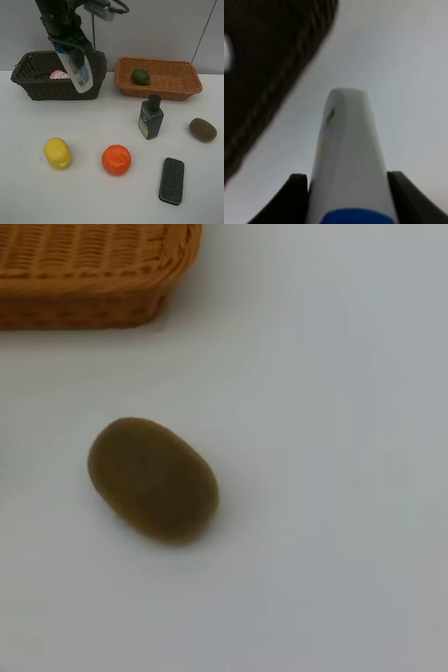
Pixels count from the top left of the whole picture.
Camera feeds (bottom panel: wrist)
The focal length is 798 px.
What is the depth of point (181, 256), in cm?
51.9
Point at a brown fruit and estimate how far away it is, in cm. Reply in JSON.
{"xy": [152, 478], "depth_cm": 42.5}
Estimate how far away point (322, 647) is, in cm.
39.4
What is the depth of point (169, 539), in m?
0.428
